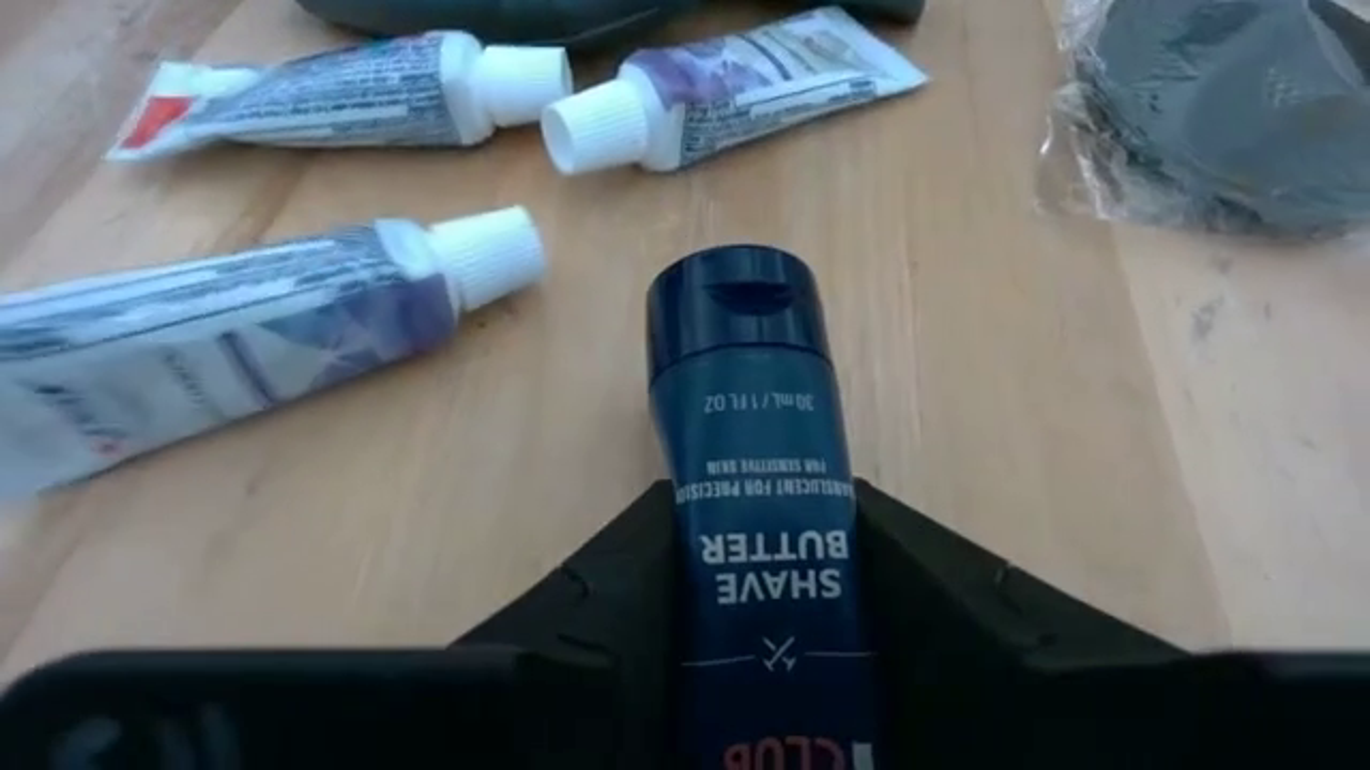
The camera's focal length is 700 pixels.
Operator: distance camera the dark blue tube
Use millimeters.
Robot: 78 mm
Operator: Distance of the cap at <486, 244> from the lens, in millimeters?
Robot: 131 mm
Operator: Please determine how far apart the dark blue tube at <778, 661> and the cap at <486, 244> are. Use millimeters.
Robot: 91 mm
